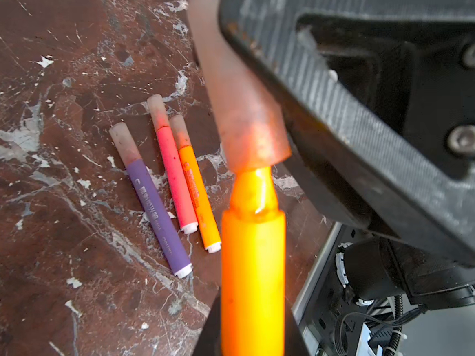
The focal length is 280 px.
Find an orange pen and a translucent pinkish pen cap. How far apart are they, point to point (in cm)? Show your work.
Orange pen: at (209, 231), depth: about 24.7 cm
Translucent pinkish pen cap: at (119, 132), depth: about 23.7 cm
Difference in the image plane: about 11.2 cm
Depth difference = 24.7 - 23.7 = 1.0 cm
Distance = sqrt(difference in the image plane^2 + depth difference^2) = sqrt(11.2^2 + 1.0^2) = 11.2 cm
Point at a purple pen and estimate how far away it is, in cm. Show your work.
Position in the image: (154, 209)
Edge pixels: (115, 125), (185, 276)
Span in pixels = sqrt((185 - 115)^2 + (276 - 125)^2) = 166 px
True span: about 13.3 cm
Distance from the camera = focal length * true span / span in pixels = 280 * 13.3 / 166 = 22.4 cm
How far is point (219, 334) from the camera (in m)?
0.076
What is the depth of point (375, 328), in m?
0.339
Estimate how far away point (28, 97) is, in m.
0.217
